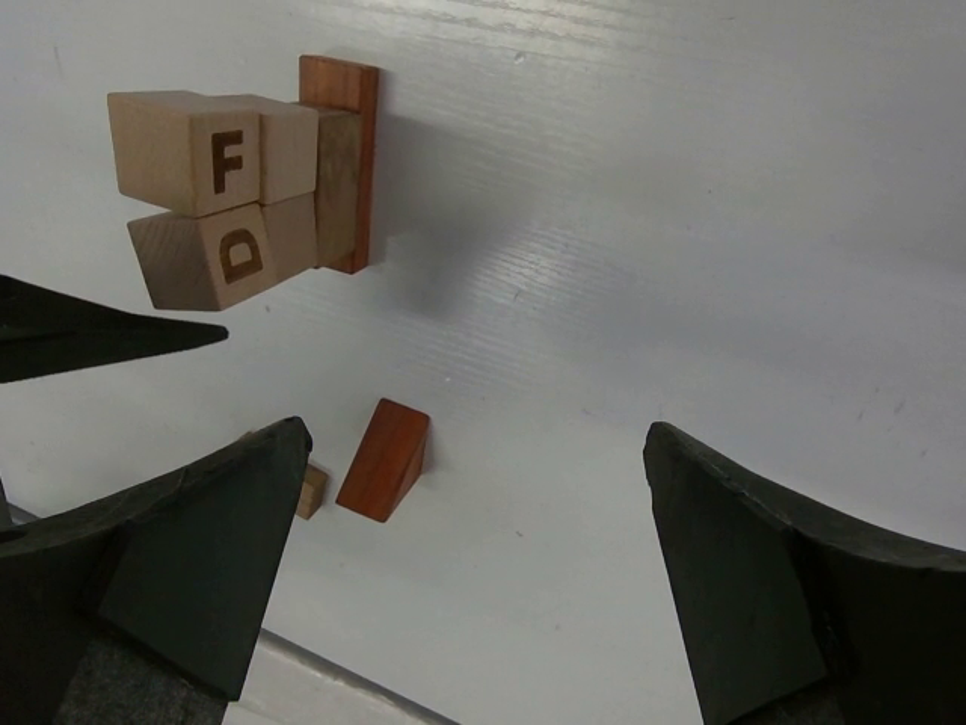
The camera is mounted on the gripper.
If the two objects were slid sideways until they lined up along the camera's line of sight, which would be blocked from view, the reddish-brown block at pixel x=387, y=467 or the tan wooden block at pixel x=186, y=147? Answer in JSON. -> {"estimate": "the reddish-brown block"}
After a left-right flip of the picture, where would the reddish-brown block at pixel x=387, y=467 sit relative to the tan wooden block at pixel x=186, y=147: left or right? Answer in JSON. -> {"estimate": "left"}
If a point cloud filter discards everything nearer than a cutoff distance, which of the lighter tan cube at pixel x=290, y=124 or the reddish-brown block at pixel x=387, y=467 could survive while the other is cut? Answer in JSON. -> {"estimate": "the reddish-brown block"}
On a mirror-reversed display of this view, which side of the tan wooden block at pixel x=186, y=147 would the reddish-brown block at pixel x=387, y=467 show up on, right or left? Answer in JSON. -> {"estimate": "left"}
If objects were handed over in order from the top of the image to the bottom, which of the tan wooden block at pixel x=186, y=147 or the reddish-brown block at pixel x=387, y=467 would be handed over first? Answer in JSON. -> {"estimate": "the tan wooden block"}
